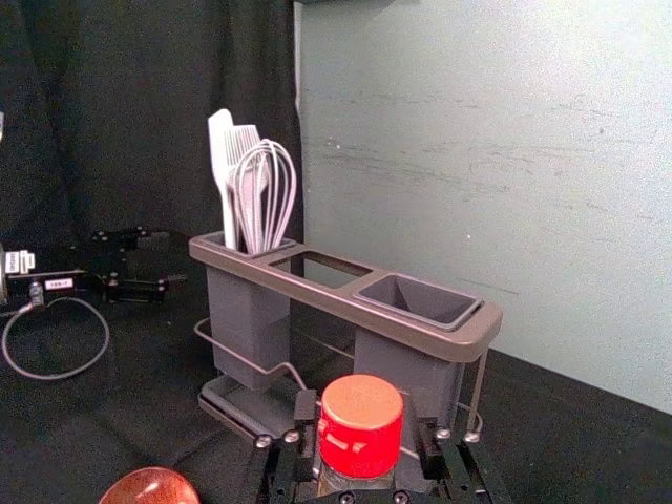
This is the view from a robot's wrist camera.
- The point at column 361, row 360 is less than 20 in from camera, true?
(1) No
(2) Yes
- (2) Yes
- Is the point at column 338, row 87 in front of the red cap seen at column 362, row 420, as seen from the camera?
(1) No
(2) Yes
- (1) No
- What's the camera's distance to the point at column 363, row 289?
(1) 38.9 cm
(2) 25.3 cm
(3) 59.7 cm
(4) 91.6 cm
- (2) 25.3 cm
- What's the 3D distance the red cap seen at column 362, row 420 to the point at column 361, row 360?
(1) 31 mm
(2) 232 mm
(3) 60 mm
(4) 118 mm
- (4) 118 mm
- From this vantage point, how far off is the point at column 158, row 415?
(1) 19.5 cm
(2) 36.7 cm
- (2) 36.7 cm
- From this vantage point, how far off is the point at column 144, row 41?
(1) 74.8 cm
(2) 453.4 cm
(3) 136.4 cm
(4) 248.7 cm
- (1) 74.8 cm
